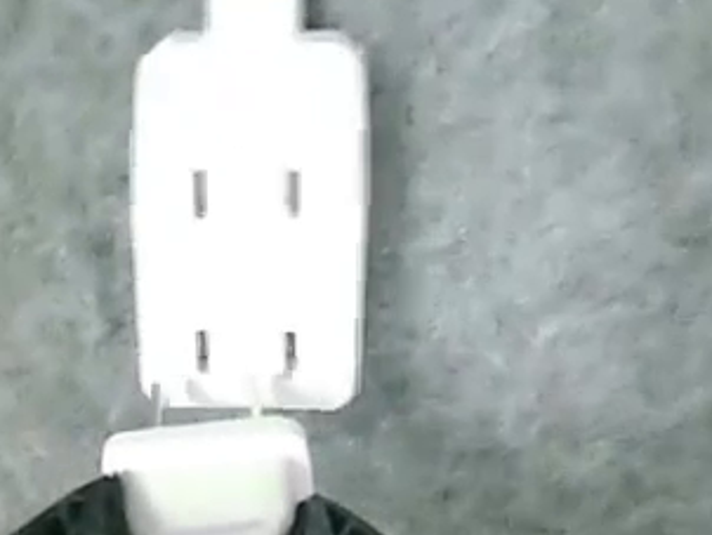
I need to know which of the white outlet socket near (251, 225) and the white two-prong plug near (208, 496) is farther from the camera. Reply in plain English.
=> It's the white outlet socket.
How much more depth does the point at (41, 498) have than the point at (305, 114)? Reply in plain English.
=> 41 millimetres, approximately.
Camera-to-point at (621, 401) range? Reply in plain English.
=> It's about 173 millimetres away.
